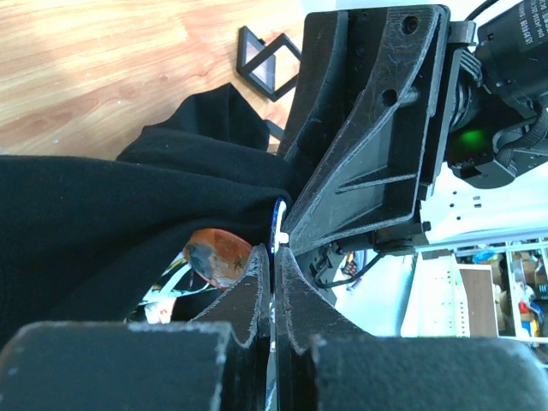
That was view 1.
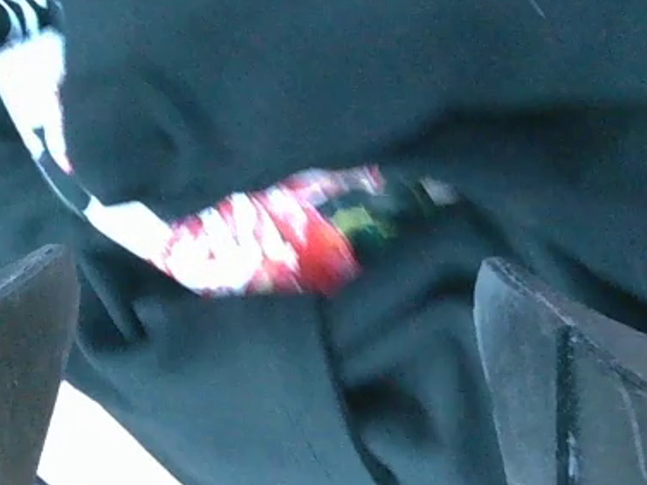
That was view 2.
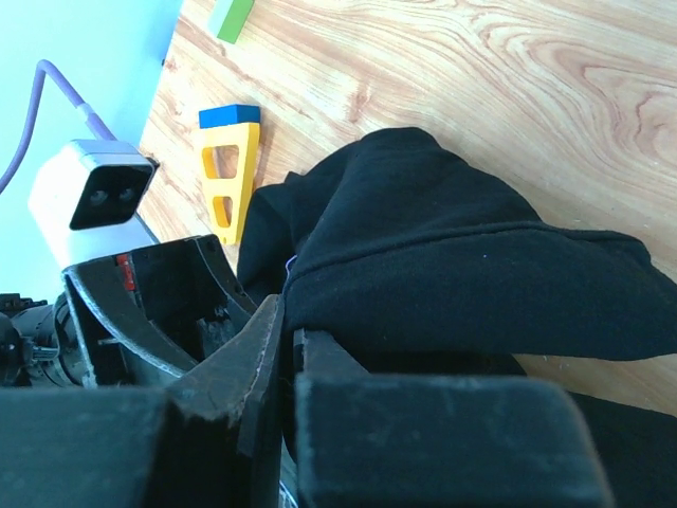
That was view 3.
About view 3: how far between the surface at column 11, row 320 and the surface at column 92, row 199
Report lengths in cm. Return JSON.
{"estimate_cm": 10.1}
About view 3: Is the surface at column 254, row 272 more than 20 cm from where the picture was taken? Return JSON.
{"estimate": true}
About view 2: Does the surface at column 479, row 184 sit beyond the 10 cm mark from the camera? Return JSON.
{"estimate": true}
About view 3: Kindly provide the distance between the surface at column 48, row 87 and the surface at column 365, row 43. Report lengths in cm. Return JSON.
{"estimate_cm": 42.8}
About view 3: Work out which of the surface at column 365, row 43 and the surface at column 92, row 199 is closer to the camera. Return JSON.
{"estimate": "surface at column 92, row 199"}
